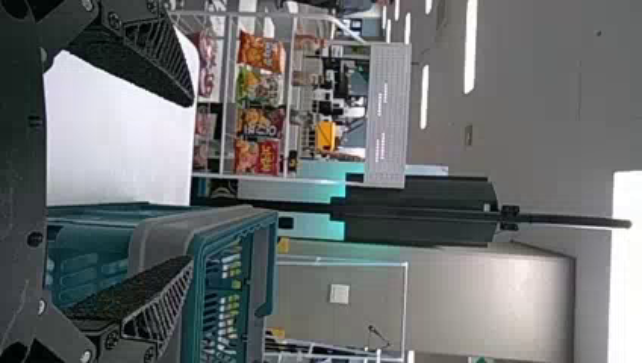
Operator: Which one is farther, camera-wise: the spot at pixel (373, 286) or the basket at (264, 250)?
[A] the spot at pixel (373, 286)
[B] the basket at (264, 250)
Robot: A
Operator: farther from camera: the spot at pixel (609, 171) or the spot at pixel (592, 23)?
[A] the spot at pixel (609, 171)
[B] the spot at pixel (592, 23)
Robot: B
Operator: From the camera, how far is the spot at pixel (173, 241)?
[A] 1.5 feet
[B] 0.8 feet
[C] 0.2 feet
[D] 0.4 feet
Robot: B
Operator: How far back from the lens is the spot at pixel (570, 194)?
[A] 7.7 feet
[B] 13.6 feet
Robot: A
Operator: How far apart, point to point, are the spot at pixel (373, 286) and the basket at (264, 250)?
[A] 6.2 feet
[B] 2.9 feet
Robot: A
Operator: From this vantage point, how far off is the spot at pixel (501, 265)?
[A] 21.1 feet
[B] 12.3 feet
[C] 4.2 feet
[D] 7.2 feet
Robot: D
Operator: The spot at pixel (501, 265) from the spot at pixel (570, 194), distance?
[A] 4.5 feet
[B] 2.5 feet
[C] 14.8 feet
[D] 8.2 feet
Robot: B
